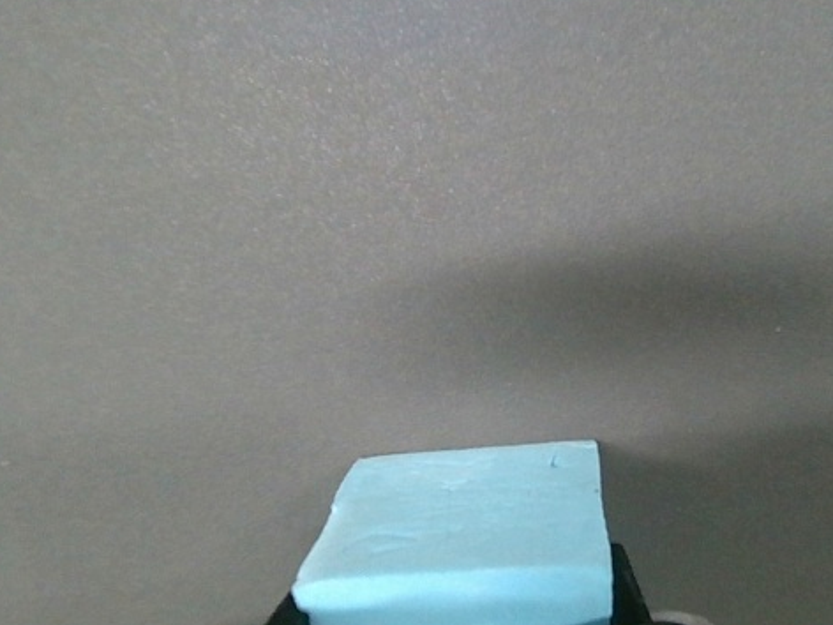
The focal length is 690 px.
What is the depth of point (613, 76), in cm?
15.3
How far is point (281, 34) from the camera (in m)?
0.15
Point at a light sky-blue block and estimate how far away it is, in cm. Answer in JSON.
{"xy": [454, 578], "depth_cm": 12.3}
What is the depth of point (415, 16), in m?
0.15
